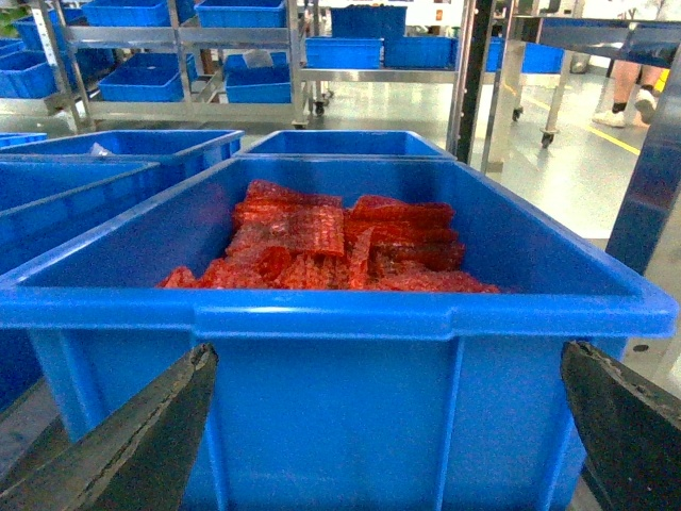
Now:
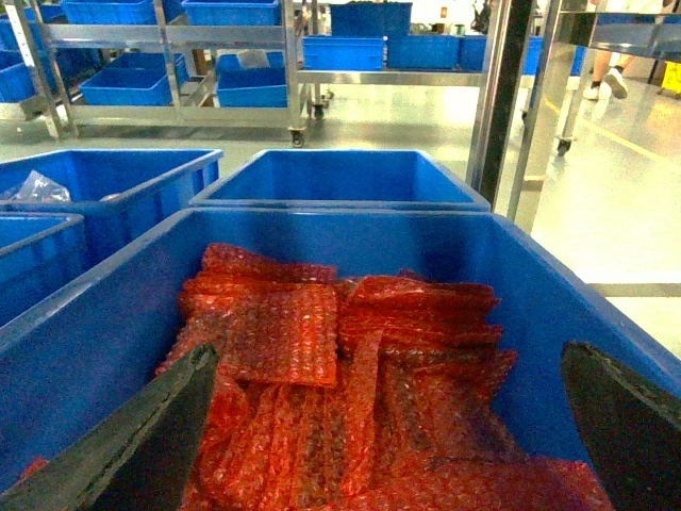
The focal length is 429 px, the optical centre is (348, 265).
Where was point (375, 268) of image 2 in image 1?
hidden
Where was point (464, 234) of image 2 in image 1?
[434, 175]
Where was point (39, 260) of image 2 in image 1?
[137, 186]
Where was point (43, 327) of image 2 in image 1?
[175, 197]
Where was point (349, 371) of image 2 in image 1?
[352, 252]
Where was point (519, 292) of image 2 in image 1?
[466, 203]
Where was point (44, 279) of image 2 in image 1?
[138, 201]
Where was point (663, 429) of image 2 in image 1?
on the gripper
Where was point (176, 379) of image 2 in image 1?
on the gripper
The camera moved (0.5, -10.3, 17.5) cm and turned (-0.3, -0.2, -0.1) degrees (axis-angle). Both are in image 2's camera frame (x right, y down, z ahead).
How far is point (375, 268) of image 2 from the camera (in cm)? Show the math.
Same point in image 1: hidden, so can't triangulate
Depth ≈ 49.1 cm
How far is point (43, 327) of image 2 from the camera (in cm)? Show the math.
Same point in image 1: (175, 197)
Lens distortion: small
With the camera's turn undone = (175, 197) rotated by (0.3, 0.2, 0.1) degrees = (177, 194)
Disparity in x = 177 - 43 = 134 px
Pixels from centre = 177 - 348 = -171 px
Depth = (focal length × move right - pixels from centre × move ahead) / disparity = (429 × 0.5 - (-171) × 17.5) / 134 = (214.5 - (-2992.5)) / 134 = 3207 / 134 = 23.9 cm
